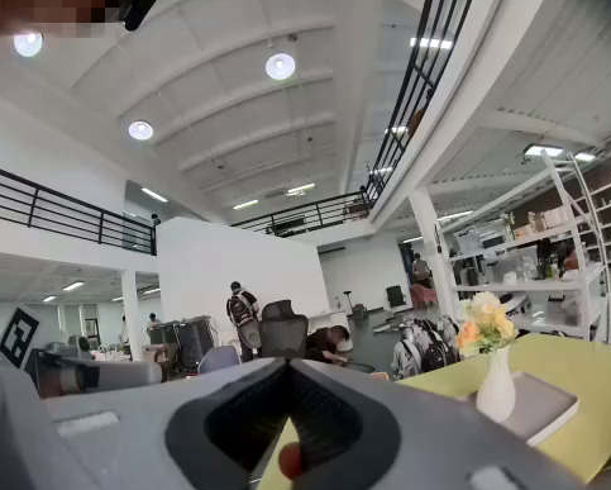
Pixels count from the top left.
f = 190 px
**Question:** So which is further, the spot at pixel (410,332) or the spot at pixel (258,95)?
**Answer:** the spot at pixel (258,95)

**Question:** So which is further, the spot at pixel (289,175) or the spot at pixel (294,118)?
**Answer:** the spot at pixel (289,175)

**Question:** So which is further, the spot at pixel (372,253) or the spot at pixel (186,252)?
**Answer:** the spot at pixel (372,253)

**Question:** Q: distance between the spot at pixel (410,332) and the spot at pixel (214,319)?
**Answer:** 3.54 metres

